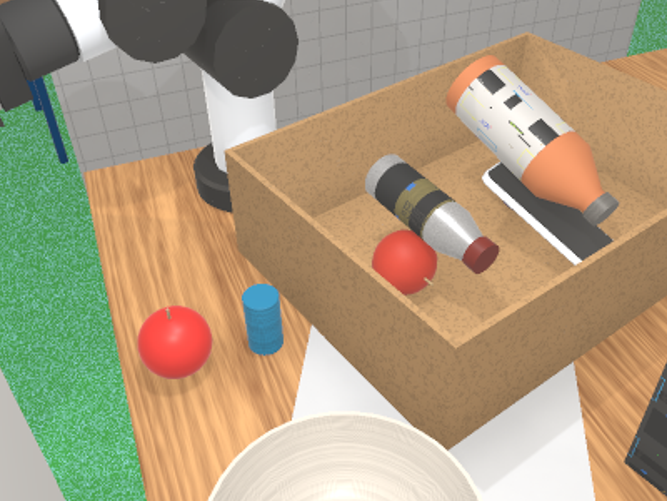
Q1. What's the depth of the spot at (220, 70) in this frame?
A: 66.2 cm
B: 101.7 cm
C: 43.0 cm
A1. A

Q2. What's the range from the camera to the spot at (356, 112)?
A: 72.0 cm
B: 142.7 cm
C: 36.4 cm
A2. A

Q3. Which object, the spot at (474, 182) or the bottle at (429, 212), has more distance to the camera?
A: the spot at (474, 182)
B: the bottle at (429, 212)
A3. A

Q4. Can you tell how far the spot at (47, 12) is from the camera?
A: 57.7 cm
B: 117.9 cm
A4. A

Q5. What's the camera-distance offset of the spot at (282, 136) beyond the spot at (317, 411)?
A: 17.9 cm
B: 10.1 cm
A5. B

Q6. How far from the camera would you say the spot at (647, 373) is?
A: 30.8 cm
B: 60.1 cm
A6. B

